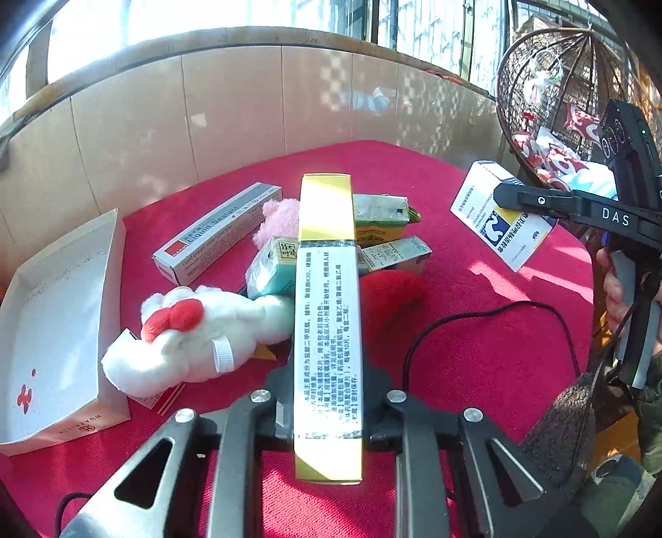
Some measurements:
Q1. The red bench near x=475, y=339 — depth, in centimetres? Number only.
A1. 18.3

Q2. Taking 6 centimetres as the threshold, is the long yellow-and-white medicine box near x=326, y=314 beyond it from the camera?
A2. Yes

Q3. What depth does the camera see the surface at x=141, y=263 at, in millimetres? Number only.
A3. 245

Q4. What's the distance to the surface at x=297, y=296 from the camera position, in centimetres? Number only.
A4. 8.3

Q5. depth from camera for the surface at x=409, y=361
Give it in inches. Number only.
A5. 6.7

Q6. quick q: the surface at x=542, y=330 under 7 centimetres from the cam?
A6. No

